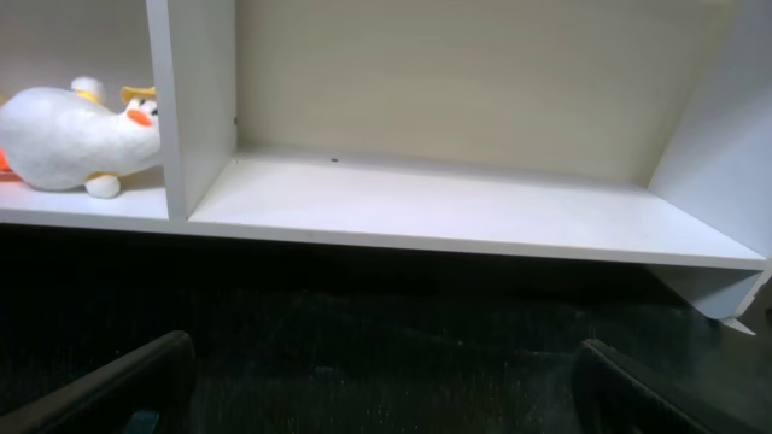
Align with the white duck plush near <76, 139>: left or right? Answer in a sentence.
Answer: Relative to the end effector, the white duck plush near <76, 139> falls on the left.
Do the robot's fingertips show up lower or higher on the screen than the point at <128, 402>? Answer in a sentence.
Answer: In the image, the robot's fingertips appear higher than the point at <128, 402>.
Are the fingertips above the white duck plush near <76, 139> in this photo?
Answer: No.
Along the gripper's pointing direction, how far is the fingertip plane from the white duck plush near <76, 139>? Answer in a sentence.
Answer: Ignoring sideways offset, the white duck plush near <76, 139> is ahead of the fingertips along the approach axis by 20.3 centimeters.
